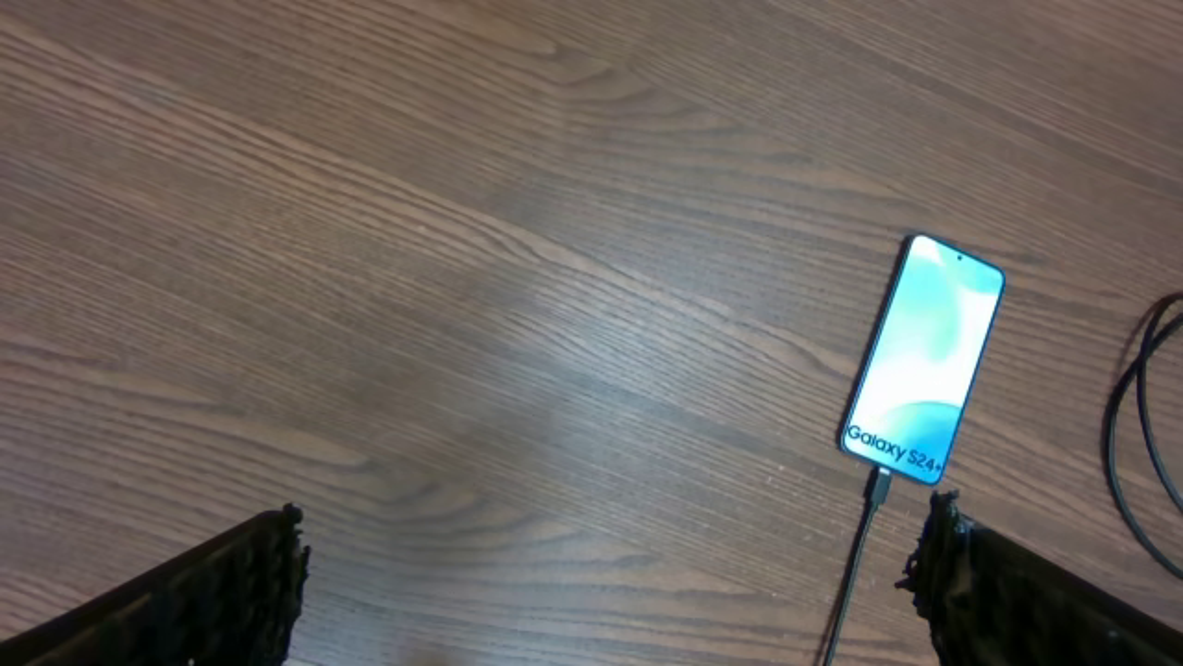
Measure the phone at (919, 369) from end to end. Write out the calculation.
Physical span ≈ 15.5 cm
Endpoints: (887, 467), (959, 251)
Span in pixels = sqrt((959 - 887)^2 + (467 - 251)^2) = 228 px
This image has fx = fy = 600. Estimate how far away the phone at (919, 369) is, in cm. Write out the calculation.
Distance from the camera = focal length * physical span / span in pixels = 600 * 15.5 / 228 = 40.8 cm
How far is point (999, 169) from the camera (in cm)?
42.5
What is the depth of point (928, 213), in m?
0.415
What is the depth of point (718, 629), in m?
0.377
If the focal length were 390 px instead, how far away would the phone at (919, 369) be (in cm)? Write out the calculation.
Distance from the camera = focal length * physical span / span in pixels = 390 * 15.5 / 228 = 26.5 cm
